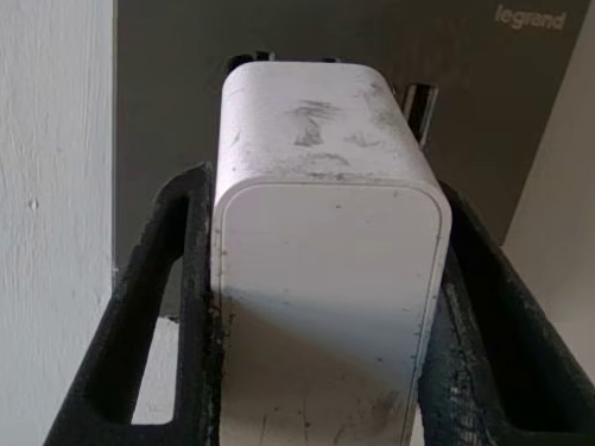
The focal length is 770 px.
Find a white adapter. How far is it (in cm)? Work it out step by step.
Location: (333, 213)
Opposite edges: (212, 285), (438, 290)
Size in the image = sqrt((438 - 212)**2 + (290 - 285)**2) = 226 px
True size ~ 2.9 cm
Depth = focal length * true size / size in the image = 770 * 2.9 / 226 = 9.9 cm
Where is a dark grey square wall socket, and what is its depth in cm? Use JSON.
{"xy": [464, 35], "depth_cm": 14.6}
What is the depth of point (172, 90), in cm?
15.2
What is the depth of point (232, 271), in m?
0.097
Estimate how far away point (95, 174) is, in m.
0.175
